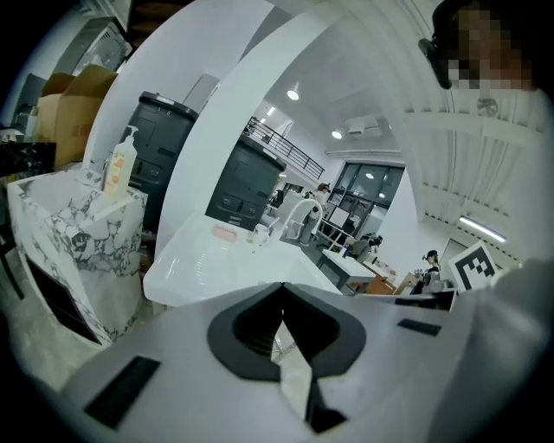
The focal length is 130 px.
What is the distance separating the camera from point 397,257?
358.1 centimetres

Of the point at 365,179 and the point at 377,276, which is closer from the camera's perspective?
the point at 377,276

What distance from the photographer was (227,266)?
421mm

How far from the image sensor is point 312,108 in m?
4.475

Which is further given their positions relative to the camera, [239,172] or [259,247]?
[239,172]

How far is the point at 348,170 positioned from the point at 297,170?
3.037 metres

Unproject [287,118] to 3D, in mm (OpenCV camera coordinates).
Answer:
(436, -5093, 5504)

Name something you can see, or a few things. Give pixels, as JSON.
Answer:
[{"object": "pump bottle", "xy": [122, 165]}]

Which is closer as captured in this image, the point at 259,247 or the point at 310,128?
the point at 259,247

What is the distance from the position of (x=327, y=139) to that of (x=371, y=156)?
2506 millimetres

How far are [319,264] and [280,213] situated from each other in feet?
2.878

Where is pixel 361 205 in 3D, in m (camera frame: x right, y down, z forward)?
(3.941, -0.715, 5.630)

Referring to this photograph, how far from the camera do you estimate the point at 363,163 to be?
589.3 centimetres

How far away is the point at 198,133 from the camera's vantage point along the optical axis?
18.50 inches

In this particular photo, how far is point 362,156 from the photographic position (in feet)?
18.018

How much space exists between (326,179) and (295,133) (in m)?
3.177

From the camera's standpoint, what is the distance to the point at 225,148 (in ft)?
1.780

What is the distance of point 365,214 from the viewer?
531.9cm
